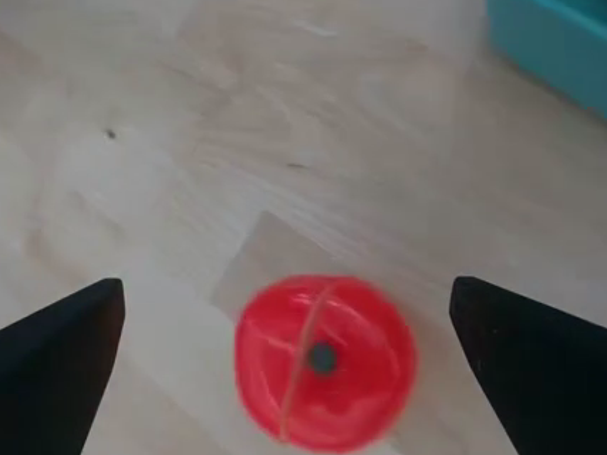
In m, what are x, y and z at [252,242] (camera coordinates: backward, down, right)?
(-0.202, 0.007, -0.023)

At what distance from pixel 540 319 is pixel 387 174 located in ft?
0.365

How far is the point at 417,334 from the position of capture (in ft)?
0.589

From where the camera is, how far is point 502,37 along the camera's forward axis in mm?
177

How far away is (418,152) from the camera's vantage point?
0.190 meters

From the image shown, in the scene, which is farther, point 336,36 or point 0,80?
point 0,80

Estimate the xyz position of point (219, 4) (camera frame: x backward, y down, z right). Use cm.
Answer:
(-22.6, -11.2, -4.2)

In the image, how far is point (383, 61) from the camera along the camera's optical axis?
200 mm

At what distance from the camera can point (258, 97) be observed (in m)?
0.212

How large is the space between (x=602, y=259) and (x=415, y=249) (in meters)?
0.060

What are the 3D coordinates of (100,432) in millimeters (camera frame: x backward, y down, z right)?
(-205, 96, -95)

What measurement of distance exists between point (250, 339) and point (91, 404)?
64 millimetres

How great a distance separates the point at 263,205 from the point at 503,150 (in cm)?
9.7

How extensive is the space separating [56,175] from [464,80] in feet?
0.671

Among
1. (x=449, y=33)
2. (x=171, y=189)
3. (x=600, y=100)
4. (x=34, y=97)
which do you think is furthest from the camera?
(x=34, y=97)

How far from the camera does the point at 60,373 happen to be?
74 millimetres

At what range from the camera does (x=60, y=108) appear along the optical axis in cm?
24.2

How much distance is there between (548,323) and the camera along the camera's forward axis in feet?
0.282

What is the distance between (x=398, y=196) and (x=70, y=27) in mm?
209

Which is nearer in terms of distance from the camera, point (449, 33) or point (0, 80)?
point (449, 33)

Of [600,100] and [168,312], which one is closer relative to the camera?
[600,100]

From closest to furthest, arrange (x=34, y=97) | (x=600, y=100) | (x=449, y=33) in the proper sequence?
(x=600, y=100), (x=449, y=33), (x=34, y=97)

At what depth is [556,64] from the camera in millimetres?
165
